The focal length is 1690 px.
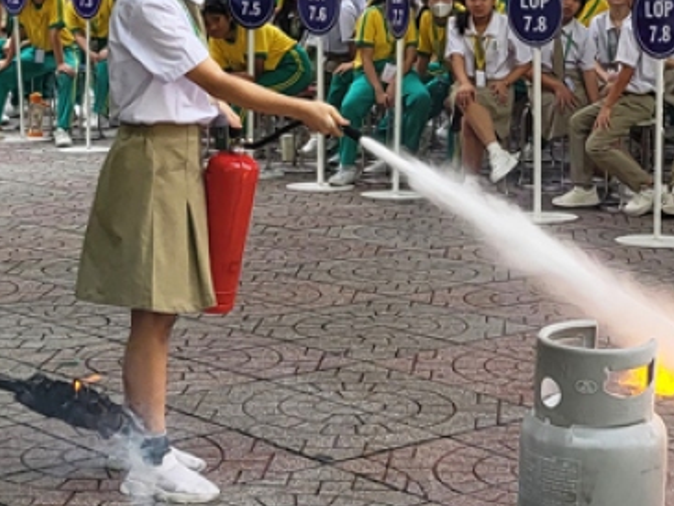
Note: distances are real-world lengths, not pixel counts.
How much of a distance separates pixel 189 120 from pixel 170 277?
0.51m

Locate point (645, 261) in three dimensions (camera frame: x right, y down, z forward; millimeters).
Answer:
(1881, 53, 10179)

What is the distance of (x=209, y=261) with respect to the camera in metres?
5.70

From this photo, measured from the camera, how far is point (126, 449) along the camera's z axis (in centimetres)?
573

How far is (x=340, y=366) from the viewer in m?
7.47

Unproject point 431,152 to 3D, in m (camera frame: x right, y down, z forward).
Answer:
(0.84, -0.89, 14.94)

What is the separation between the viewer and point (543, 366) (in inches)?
177

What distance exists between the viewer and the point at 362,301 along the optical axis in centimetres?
890

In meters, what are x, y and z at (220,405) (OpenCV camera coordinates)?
(-0.46, 0.61, 6.87)

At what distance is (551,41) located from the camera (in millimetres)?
11852

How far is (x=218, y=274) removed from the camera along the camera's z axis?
5.73 meters

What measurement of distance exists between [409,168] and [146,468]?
1.50 m

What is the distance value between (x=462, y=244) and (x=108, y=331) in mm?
3187

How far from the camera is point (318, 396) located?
6974mm

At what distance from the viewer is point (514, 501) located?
18.6ft

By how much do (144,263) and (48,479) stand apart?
0.95 meters

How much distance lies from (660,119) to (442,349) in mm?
3801

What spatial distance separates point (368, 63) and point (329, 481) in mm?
8217
